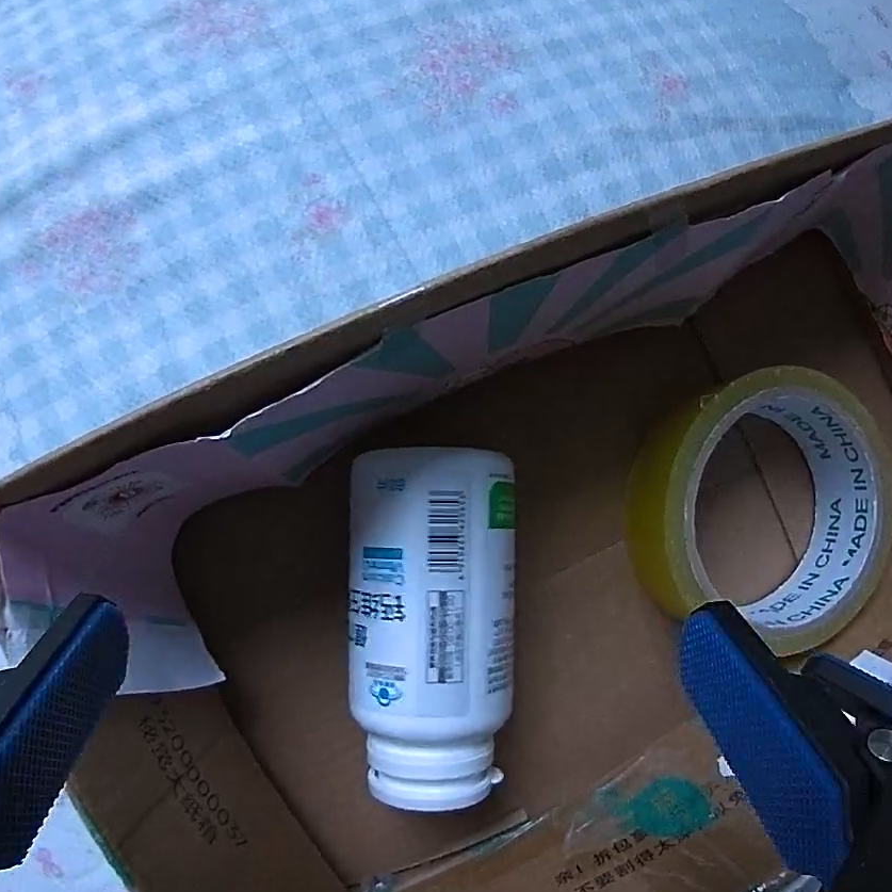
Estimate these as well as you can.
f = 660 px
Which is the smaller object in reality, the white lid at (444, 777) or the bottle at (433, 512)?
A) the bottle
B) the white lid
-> B) the white lid
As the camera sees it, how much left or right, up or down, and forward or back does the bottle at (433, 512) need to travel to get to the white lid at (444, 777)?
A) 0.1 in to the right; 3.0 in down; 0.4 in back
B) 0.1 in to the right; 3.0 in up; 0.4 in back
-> A) 0.1 in to the right; 3.0 in down; 0.4 in back
